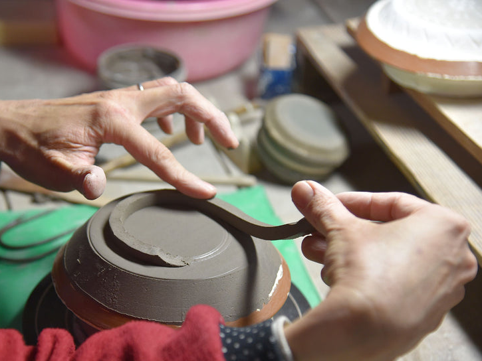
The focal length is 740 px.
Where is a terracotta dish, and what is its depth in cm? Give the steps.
Position in the image: (170, 287)
Endpoints: (54, 263), (284, 263)
Span in the image = 284 - 54 = 230 px
Physical span: about 13.9 cm
Distance = focal length * physical span / span in the image = 740 * 13.9 / 230 = 44.7 cm
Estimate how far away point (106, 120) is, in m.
0.47
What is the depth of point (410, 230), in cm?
35.3
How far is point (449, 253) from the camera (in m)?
0.35
